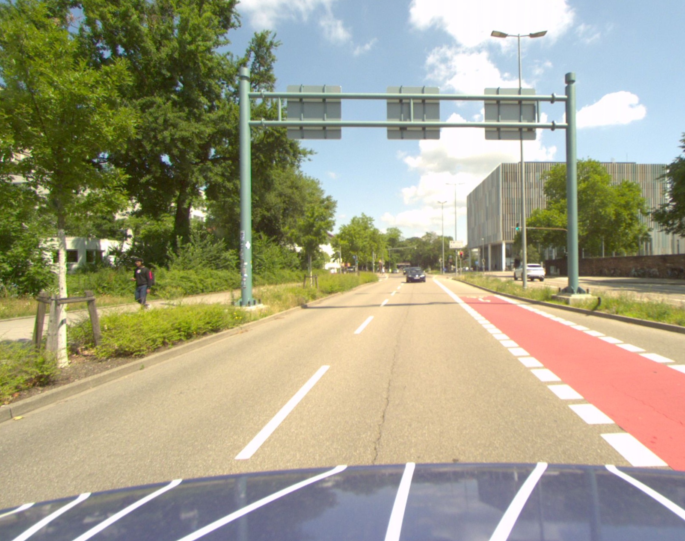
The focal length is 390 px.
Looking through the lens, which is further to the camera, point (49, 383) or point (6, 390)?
point (49, 383)

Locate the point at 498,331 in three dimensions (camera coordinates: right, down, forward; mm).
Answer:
(3763, 1469, 8780)

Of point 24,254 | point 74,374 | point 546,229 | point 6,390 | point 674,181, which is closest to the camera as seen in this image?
point 6,390

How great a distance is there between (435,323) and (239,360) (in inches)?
212

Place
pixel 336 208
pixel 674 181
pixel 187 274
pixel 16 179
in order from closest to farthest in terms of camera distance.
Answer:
pixel 16 179
pixel 187 274
pixel 674 181
pixel 336 208

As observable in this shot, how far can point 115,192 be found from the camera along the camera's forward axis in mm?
7168

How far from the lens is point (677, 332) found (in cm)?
679

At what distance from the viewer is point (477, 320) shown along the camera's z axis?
10554 mm

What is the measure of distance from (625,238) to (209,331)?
5557cm

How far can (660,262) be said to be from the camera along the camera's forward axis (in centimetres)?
3234

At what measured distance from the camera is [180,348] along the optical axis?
864 cm

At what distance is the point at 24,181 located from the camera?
6.53 meters

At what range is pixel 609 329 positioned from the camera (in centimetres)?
798

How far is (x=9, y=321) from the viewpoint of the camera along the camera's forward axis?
1246cm

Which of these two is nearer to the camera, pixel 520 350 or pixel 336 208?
pixel 520 350

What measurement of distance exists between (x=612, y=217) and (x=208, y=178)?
44001 mm

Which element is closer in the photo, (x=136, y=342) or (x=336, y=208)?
(x=136, y=342)

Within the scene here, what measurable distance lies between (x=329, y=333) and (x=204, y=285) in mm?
13394

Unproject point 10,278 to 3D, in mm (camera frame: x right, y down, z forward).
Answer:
(-10761, 263, 15234)

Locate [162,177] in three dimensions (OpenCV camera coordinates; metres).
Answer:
(-9.60, -5.16, 23.77)

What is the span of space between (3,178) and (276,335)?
5.71 m

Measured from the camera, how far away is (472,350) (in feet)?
23.2

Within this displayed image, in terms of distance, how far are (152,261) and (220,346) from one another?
1674 cm
